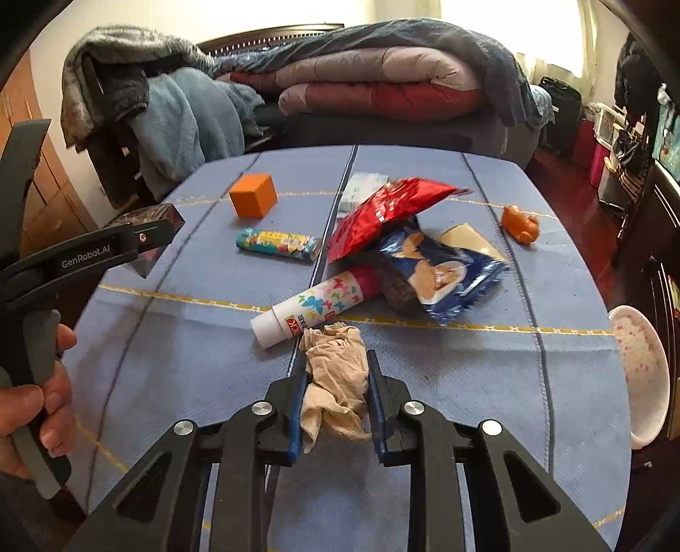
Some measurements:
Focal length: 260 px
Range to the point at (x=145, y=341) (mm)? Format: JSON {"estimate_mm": 179}
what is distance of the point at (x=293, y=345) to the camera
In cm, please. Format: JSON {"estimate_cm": 16.5}
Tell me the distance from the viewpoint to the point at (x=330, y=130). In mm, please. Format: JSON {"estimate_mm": 575}
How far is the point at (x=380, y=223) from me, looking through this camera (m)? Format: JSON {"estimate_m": 0.149}
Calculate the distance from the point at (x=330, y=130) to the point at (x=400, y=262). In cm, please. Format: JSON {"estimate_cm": 59.0}
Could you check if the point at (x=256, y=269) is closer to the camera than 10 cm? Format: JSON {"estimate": false}
